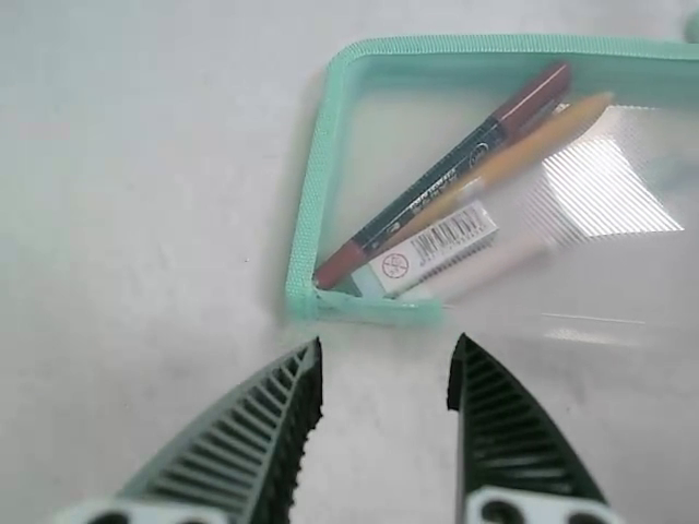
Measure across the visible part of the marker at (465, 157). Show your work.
True span: about 14.3 cm
Edges: (314, 280), (570, 72)
Span in pixels = sqrt((570 - 314)^2 + (280 - 72)^2) = 330 px
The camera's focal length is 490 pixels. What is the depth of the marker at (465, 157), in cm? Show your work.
Distance = focal length * true span / span in pixels = 490 * 14.3 / 330 = 21.2 cm
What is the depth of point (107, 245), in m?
0.230
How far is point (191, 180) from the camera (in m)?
0.231
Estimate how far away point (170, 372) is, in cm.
21.1
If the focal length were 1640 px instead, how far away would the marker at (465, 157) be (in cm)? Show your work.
Distance = focal length * true span / span in pixels = 1640 * 14.3 / 330 = 71.1 cm
